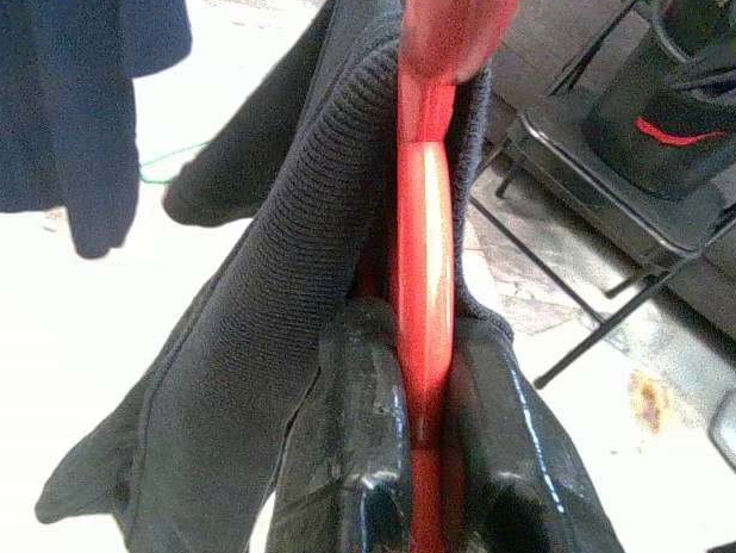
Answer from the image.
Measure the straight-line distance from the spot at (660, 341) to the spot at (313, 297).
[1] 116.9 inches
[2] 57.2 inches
2

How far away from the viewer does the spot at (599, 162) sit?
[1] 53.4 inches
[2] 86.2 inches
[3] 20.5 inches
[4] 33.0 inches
4

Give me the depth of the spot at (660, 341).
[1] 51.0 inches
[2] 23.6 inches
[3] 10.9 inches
1

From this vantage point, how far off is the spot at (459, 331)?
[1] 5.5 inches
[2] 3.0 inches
2

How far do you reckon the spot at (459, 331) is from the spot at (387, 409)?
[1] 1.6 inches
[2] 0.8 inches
2

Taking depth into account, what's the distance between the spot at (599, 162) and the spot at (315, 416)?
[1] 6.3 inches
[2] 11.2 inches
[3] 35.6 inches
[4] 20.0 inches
3

